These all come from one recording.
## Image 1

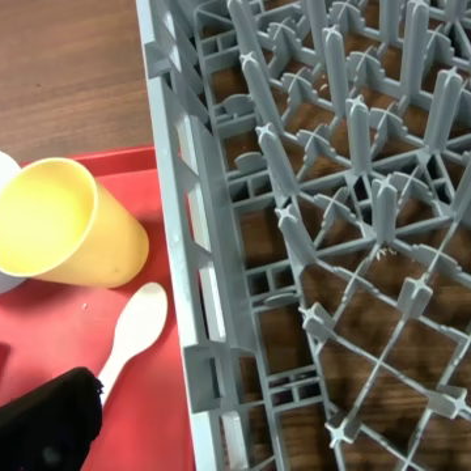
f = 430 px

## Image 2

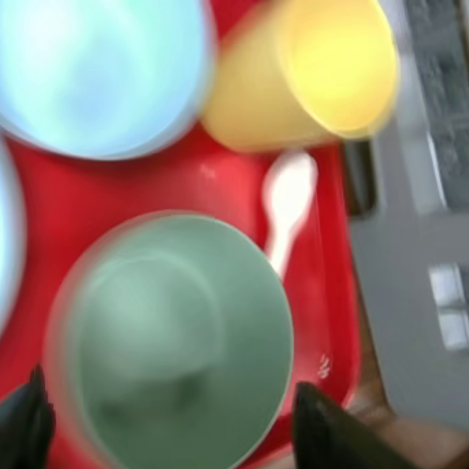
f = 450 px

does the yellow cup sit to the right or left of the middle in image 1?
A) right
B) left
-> B
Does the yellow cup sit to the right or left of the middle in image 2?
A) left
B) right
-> B
